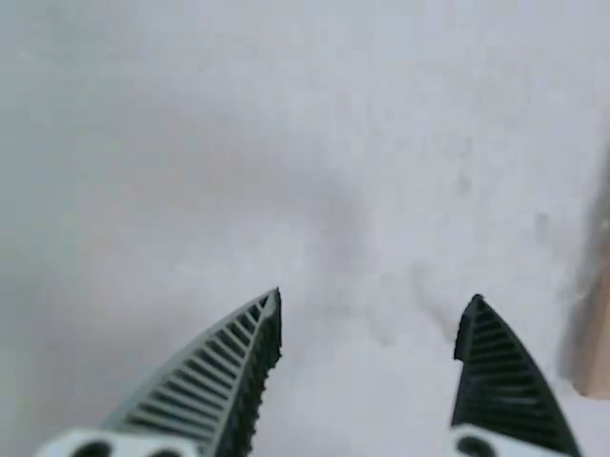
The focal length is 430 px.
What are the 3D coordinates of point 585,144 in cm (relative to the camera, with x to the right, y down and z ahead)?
(9.7, -2.6, 14.5)

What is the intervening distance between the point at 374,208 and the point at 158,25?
0.096 meters

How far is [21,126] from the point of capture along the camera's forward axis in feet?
0.514

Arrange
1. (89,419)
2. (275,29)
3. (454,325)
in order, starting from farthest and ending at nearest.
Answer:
(89,419), (454,325), (275,29)

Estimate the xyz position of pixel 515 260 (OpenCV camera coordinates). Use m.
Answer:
(0.079, 0.013, 0.156)

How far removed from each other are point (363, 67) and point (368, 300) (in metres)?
0.083

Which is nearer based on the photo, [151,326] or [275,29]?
[275,29]

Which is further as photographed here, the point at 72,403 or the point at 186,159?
the point at 72,403

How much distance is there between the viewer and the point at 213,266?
16.4 cm

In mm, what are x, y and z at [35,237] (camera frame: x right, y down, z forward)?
(-99, 5, 166)

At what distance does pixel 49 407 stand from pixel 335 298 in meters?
0.131

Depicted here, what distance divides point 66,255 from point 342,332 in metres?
0.110

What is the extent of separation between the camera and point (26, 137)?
0.517 feet

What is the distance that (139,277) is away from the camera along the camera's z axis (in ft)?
0.549

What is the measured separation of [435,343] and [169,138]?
0.125 m

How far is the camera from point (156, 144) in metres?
0.155

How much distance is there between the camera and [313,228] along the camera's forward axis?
15.8 cm

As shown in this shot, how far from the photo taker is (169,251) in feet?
0.538

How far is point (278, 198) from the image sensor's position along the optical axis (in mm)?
156

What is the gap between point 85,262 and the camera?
0.549 feet

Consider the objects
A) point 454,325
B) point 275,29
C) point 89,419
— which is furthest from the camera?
point 89,419

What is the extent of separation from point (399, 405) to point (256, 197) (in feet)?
0.331

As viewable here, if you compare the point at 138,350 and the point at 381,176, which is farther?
the point at 138,350
